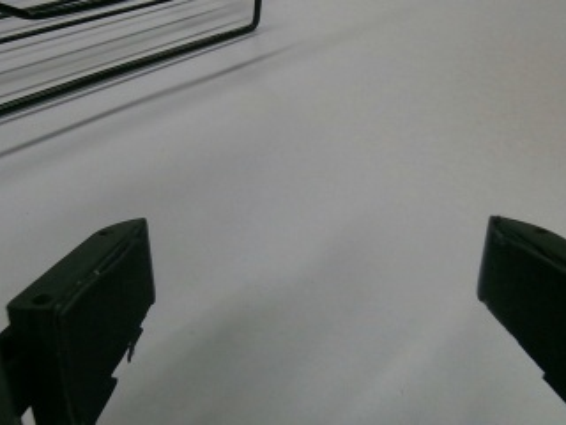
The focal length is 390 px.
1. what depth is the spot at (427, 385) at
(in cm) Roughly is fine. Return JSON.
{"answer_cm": 13}
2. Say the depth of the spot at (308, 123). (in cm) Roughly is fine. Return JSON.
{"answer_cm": 20}
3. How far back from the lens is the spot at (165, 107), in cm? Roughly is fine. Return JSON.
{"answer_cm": 19}
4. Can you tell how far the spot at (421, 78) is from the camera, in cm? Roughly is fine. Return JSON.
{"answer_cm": 23}
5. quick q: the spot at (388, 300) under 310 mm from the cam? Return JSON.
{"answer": true}
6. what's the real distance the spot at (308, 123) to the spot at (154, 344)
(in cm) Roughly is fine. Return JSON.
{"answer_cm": 13}
